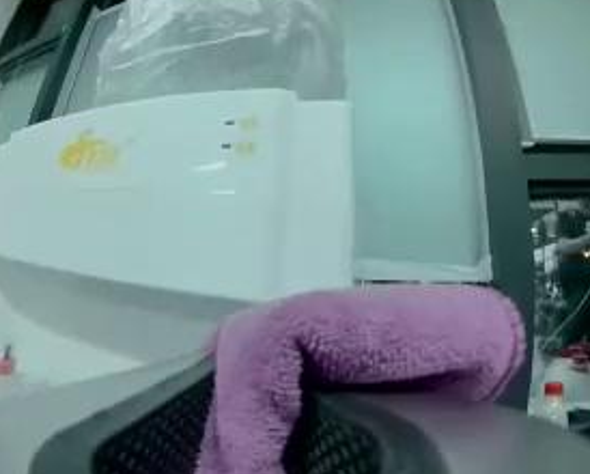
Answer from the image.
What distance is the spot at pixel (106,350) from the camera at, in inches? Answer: 7.2
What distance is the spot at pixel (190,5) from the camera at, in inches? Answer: 8.6
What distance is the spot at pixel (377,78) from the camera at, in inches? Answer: 33.5
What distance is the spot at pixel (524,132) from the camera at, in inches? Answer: 26.2
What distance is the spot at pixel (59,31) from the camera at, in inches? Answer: 46.6
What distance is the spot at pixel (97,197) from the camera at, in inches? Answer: 6.2
